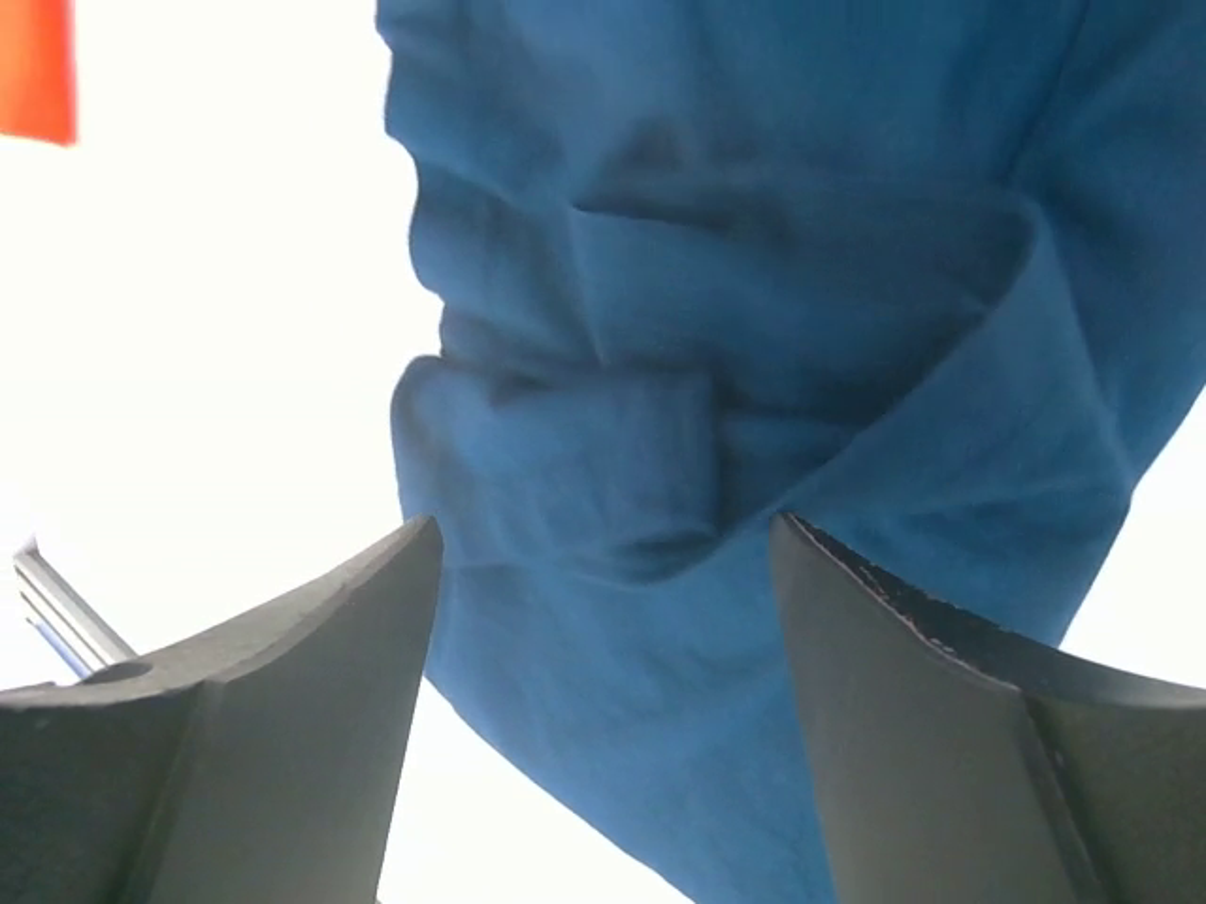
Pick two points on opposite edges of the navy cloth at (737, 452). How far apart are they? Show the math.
True size ~ 21.2 cm
Edges: (396, 452), (1156, 452)
Size in the image = 1156 - 396 = 760 px
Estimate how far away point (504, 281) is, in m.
0.211
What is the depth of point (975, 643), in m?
0.085
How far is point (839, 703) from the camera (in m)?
0.109
